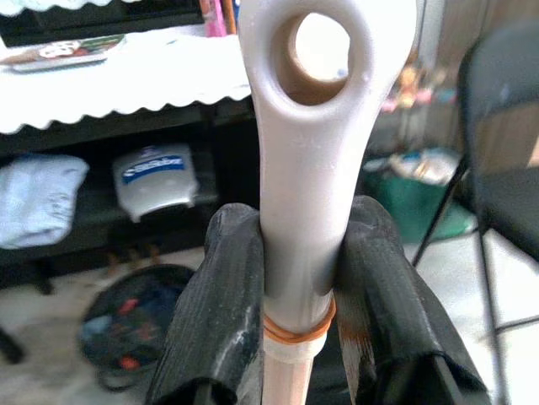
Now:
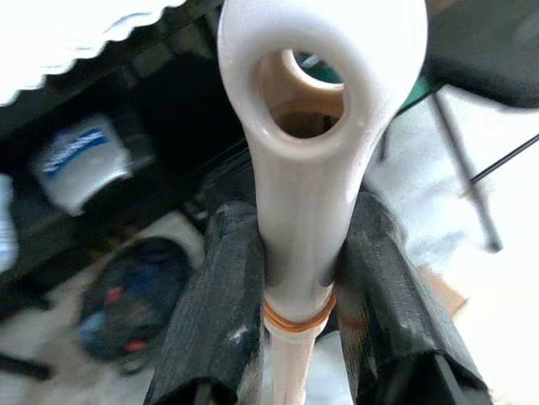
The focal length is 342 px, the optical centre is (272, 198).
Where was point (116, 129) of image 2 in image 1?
[193, 162]
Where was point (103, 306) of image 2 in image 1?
[114, 312]
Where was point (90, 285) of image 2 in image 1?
[106, 288]
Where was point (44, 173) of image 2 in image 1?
[123, 176]
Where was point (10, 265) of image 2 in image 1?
[56, 241]
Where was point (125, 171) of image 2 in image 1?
[189, 201]
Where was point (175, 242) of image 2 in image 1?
hidden
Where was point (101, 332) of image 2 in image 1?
[102, 337]
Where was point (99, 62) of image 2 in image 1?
[213, 108]
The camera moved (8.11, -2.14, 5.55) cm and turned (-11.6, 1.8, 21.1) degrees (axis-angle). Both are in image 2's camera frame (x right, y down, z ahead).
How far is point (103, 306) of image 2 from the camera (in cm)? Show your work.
In image 1: (114, 312)
Lens distortion: small
Without the rotation = (114, 312) rotated by (11.6, -1.8, -21.1) degrees = (148, 289)
Parallax in x = 148 - 103 = 45 px
Pixels from centre = 148 - 272 = -124 px
Depth = (focal length * move right - pixels from centre * move ahead) / parallax = (342 * 8.11 - (-124) * 5.55) / 45 = (2773.62 - (-688.2)) / 45 = 3461.82 / 45 = 76.9 cm
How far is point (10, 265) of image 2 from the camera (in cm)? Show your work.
In image 1: (56, 241)
Lens distortion: small
Without the rotation = (56, 241) rotated by (11.6, -1.8, -21.1) degrees = (65, 249)
Parallax in x = 65 - 10 = 55 px
Pixels from centre = 65 - 272 = -207 px
Depth = (focal length * move right - pixels from centre * move ahead) / parallax = (342 * 8.11 - (-207) * 5.55) / 55 = (2773.62 - (-1148.85)) / 55 = 3922.47 / 55 = 71.3 cm
